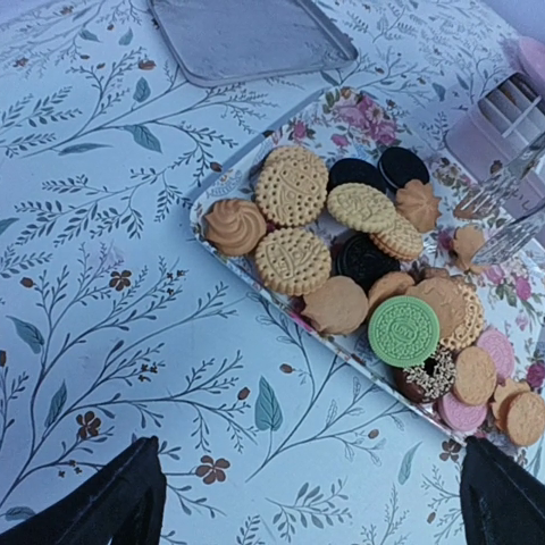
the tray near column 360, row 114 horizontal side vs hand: right
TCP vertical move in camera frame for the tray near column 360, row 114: up
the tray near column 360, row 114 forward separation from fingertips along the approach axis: 30.4 centimeters
